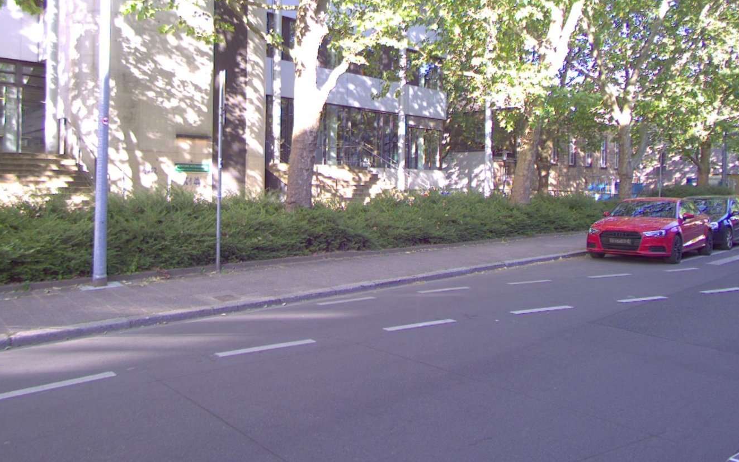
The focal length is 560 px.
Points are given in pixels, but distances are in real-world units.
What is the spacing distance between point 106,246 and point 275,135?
13.9 m

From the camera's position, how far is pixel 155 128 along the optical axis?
1632 cm

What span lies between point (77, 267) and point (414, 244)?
7480 mm

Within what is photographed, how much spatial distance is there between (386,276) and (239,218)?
2.95m

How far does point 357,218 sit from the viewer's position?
1193 centimetres

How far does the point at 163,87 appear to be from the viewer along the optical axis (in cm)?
1634

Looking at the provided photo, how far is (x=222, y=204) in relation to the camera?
1107 centimetres

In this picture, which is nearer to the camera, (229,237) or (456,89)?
(229,237)

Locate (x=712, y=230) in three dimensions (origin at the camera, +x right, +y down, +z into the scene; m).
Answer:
(8.30, -0.05, 14.76)

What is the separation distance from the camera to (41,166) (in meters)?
14.1

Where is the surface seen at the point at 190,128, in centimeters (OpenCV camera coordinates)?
(-576, -316, 1716)

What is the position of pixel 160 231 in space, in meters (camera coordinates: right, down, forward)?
(-3.50, 0.02, 9.01)

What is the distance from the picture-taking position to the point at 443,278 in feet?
32.9

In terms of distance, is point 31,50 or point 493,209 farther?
point 31,50

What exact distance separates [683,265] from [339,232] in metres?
7.02

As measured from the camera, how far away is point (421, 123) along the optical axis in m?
33.5

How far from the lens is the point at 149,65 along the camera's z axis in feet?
52.4

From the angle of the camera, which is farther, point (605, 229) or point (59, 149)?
point (59, 149)

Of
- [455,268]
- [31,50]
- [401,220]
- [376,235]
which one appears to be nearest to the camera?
[455,268]

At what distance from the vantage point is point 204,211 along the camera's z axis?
10334 mm

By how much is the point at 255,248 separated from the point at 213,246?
0.86m

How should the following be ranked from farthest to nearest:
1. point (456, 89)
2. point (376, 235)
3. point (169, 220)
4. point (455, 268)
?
point (456, 89), point (376, 235), point (455, 268), point (169, 220)

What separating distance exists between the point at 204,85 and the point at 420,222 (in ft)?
29.2
